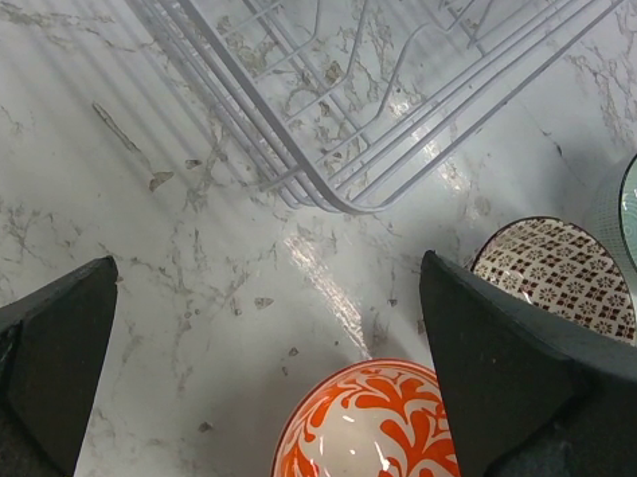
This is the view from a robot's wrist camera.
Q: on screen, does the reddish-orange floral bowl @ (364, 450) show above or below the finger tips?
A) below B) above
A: A)
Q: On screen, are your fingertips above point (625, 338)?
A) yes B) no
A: A)
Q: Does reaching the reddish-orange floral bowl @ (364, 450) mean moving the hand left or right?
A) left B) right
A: B)
